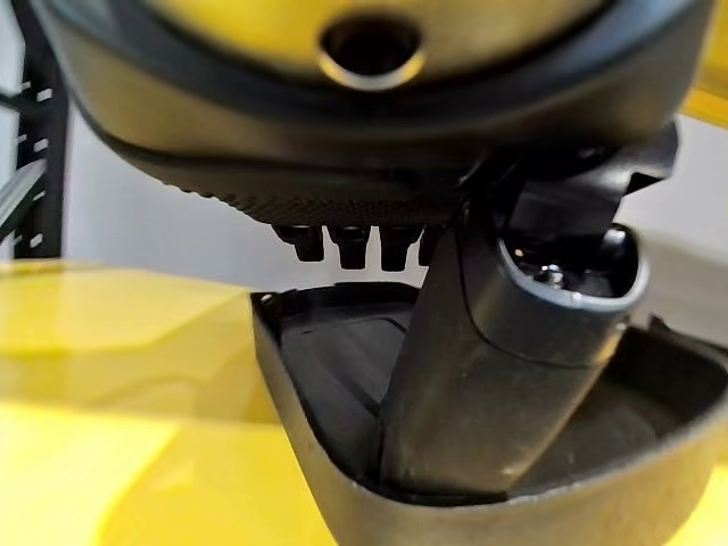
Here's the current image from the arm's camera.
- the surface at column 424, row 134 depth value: 5.1 cm
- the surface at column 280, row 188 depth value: 6.7 cm
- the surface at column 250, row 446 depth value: 13.1 cm
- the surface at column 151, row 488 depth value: 11.6 cm
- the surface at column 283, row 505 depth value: 11.1 cm
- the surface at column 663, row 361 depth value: 13.6 cm
